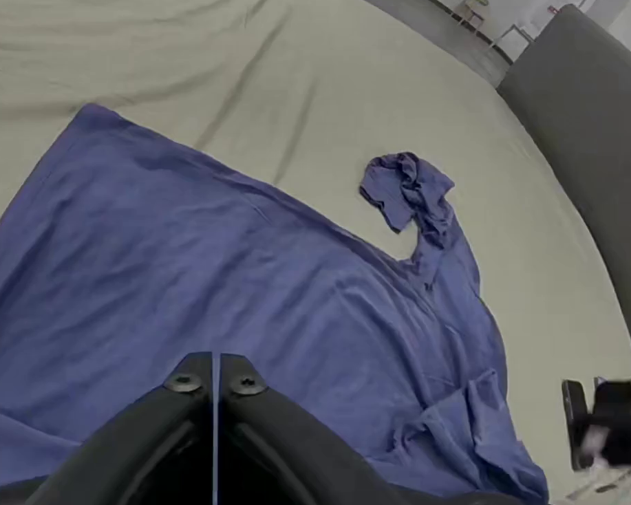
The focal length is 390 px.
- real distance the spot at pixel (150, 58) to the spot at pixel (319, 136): 9.4 in.
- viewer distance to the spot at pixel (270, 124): 17.8 in.
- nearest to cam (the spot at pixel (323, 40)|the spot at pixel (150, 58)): The spot at pixel (150, 58).
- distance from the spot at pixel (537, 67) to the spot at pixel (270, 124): 52.9 in.
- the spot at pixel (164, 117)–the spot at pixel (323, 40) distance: 17.9 in.
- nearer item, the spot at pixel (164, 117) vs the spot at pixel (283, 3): The spot at pixel (164, 117).
